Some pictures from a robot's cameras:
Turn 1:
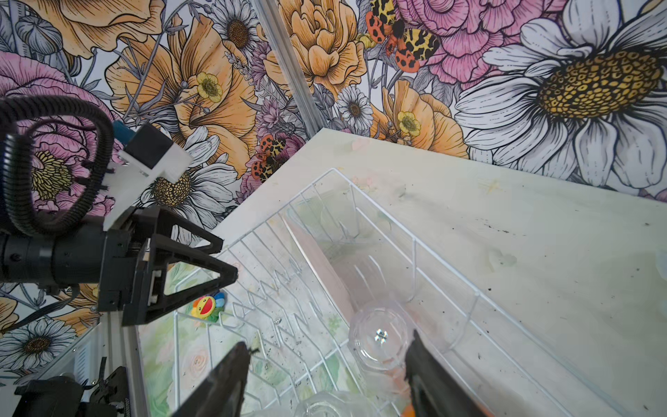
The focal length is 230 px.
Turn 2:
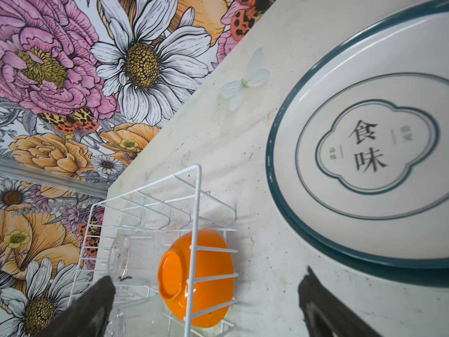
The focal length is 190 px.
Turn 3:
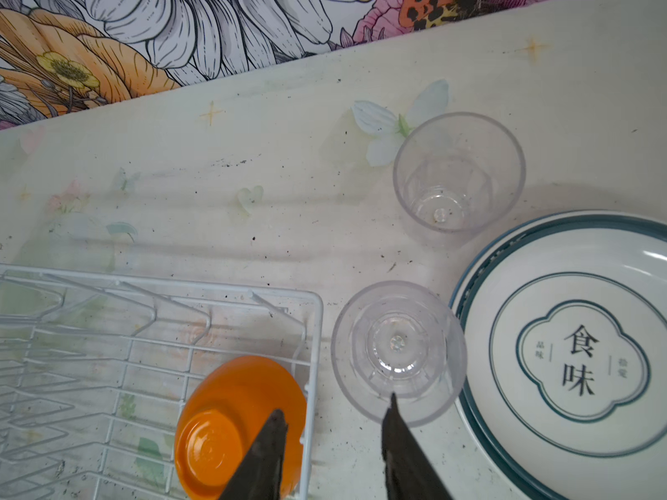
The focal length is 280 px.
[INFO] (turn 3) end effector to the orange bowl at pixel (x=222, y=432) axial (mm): 69
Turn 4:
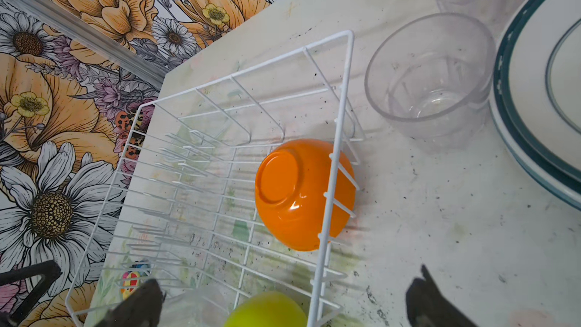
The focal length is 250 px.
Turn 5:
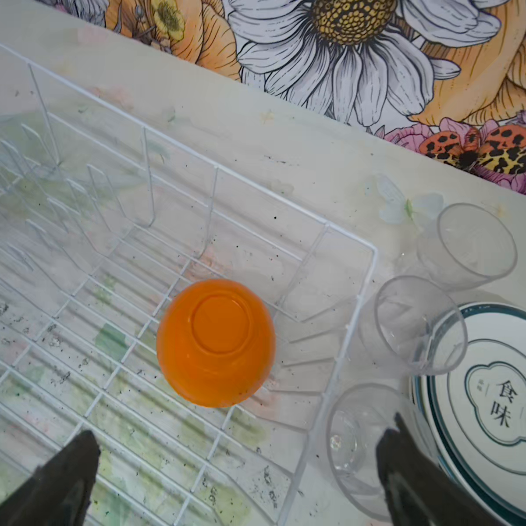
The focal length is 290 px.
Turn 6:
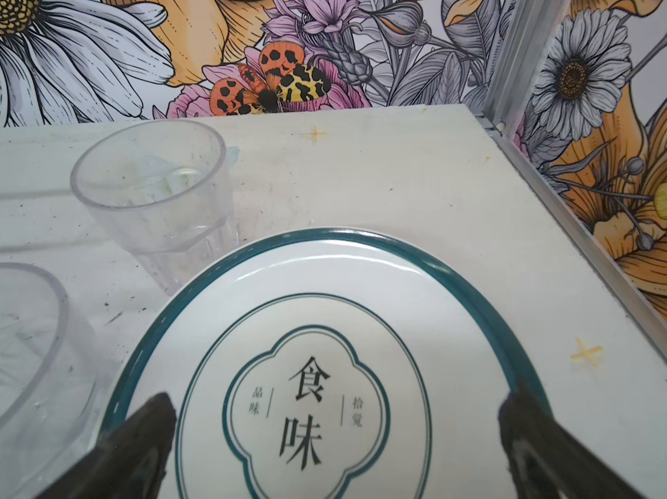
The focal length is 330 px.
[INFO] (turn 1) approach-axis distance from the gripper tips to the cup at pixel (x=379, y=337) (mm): 93
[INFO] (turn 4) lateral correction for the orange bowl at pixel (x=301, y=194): right
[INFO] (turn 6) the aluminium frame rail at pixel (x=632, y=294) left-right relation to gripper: right
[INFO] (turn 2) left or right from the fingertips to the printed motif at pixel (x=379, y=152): right
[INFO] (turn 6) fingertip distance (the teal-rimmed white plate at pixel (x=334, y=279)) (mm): 107
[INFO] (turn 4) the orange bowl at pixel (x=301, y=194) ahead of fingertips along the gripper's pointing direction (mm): 124
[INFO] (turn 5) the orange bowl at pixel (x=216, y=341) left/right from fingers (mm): 15 left
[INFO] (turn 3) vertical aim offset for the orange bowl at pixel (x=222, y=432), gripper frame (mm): 105 down
